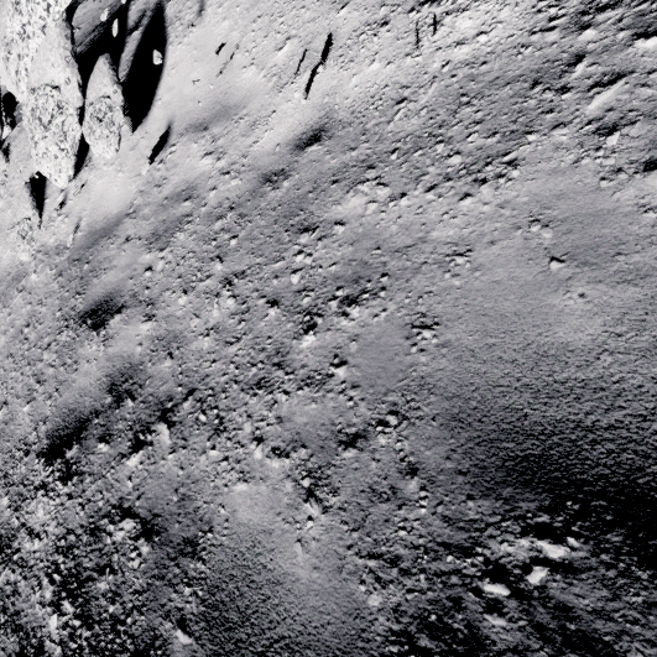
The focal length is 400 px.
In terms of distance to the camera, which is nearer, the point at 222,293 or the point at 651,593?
the point at 651,593

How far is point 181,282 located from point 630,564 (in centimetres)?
283

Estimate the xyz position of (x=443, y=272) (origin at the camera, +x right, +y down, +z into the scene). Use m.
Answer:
(0.53, -0.26, 1.77)

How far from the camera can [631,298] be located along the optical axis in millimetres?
1326

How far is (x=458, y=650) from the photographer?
1.27 meters

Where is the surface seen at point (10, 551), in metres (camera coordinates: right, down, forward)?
(-2.11, 1.47, 2.85)

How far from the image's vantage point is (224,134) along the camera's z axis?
336 cm

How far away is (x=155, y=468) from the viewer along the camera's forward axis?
232 cm

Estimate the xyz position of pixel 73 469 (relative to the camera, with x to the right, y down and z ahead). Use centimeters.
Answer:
(-167, 91, 275)

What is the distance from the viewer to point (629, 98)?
62.3 inches

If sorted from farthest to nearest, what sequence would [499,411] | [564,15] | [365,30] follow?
1. [365,30]
2. [564,15]
3. [499,411]

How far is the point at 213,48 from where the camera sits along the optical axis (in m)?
3.79

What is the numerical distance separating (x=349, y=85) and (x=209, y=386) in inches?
87.3

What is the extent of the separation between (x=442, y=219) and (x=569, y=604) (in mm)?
1511

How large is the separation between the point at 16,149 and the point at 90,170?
2.92 metres

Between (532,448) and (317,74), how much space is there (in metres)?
2.89

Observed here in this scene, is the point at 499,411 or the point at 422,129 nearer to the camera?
the point at 499,411

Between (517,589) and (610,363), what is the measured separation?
77 cm

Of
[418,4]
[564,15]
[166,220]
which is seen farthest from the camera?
[166,220]

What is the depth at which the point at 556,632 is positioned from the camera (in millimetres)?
1154

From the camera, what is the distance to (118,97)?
377cm

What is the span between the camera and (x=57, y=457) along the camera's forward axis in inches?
115
